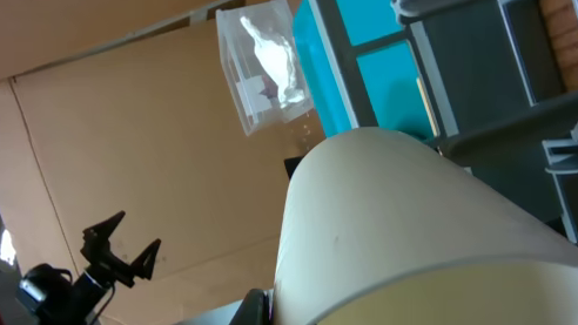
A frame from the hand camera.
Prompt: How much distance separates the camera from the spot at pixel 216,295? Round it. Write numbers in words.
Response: One hundred twelve centimetres.

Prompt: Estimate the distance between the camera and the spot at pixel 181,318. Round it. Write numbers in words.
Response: One hundred ten centimetres.

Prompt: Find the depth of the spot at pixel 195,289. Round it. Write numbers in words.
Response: One hundred ten centimetres.

